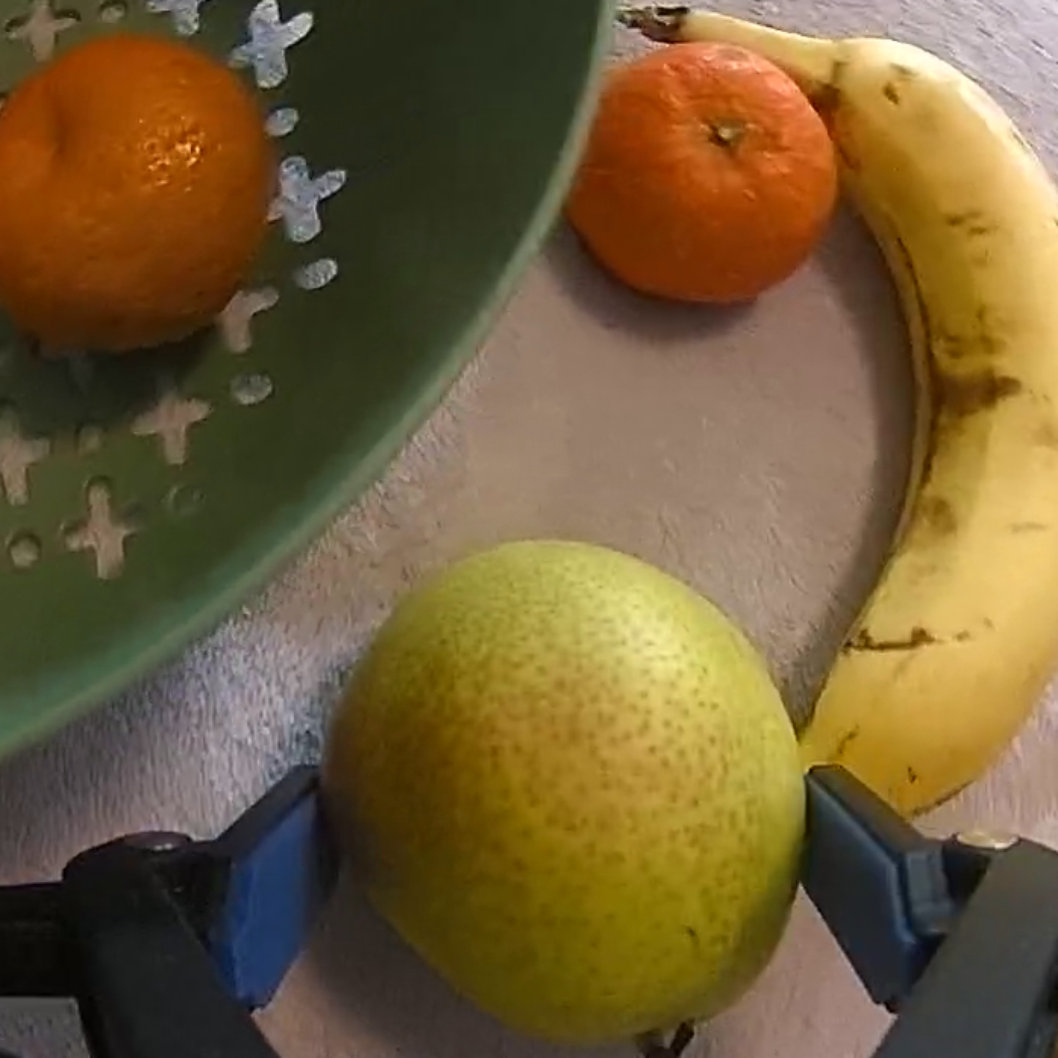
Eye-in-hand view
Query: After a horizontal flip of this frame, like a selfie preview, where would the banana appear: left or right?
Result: left
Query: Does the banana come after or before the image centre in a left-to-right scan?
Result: after
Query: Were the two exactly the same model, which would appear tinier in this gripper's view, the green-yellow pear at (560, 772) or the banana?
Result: the banana
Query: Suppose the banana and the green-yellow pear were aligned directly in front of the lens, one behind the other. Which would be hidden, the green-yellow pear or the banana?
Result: the banana
